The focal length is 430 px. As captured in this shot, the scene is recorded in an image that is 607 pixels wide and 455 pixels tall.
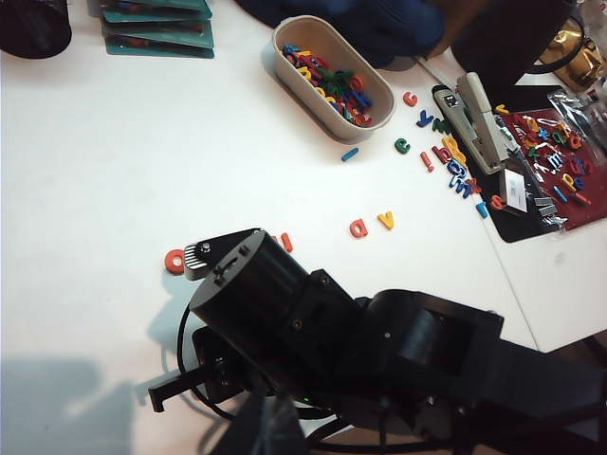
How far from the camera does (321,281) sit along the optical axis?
237 mm

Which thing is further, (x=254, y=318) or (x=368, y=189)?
(x=368, y=189)

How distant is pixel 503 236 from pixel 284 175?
0.343 meters

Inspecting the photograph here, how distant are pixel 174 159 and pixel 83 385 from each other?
24.7 cm

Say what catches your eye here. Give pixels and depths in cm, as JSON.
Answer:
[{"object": "stapler", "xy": [484, 110], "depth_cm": 65.4}]

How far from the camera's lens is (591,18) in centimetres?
89.8

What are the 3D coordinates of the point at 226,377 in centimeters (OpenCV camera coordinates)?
(-6.6, 11.5, 33.2)

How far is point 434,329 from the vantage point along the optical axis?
0.201 meters

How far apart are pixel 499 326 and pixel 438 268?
385 mm

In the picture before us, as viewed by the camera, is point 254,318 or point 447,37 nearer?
point 254,318

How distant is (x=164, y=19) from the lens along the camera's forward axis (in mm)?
528

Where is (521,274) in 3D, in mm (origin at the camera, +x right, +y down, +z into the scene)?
(303, 66, 626)

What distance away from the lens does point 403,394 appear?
0.190m

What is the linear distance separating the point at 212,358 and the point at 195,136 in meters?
0.284

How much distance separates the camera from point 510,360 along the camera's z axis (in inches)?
7.39

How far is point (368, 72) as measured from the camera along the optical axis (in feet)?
2.010

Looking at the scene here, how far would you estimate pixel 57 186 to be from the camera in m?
0.430

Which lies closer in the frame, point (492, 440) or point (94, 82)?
point (492, 440)
